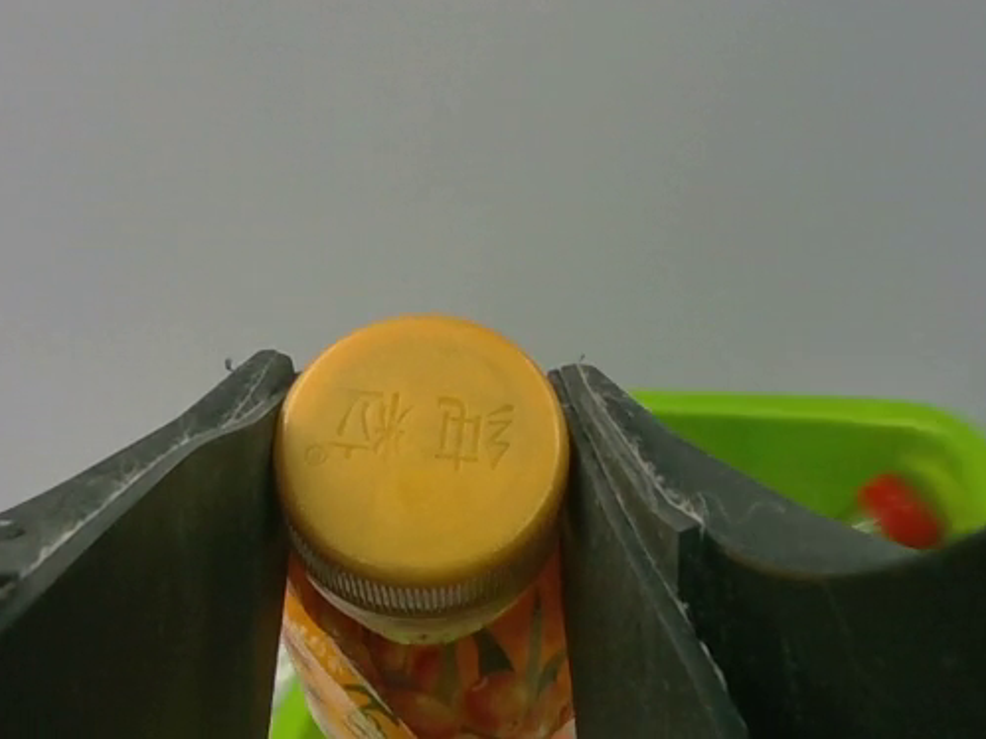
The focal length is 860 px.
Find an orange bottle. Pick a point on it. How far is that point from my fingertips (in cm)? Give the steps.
Where the fingertips would meet: at (423, 369), depth ≈ 14.9 cm
Orange bottle: at (419, 457), depth ≈ 10.7 cm
Ahead = object depth − fingertip depth = 10.7 − 14.9 = -4.2 cm
Right of the fingertips ≈ 0.0 cm
Down from the fingertips ≈ 0.6 cm
Total distance = √(ahead² + right² + down²) = √((-4.2)² + 0.0² + 0.6²) = 4.2 cm
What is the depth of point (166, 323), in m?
0.793
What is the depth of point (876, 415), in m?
0.423
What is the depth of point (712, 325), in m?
0.773
